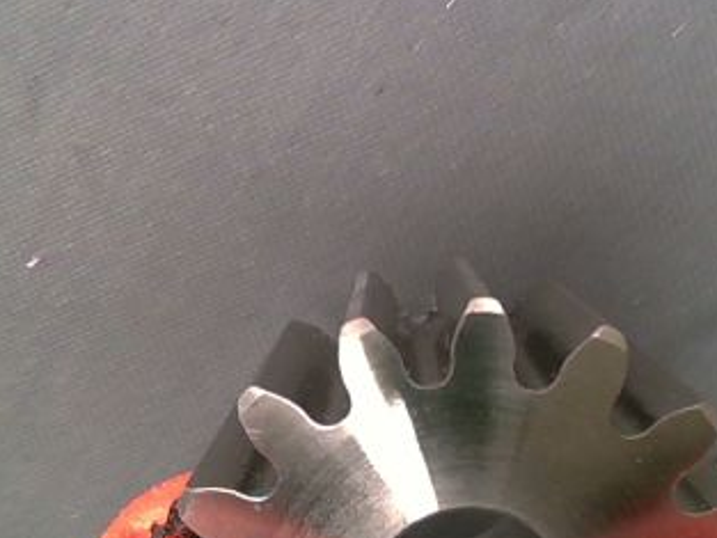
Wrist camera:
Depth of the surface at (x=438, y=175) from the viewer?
Approx. 0.126 meters.
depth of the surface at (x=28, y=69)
Approx. 0.122 meters.
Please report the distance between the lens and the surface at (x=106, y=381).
Approx. 0.130 meters.
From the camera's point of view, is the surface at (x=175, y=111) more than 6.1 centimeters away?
Yep.
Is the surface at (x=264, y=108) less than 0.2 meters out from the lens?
Yep.
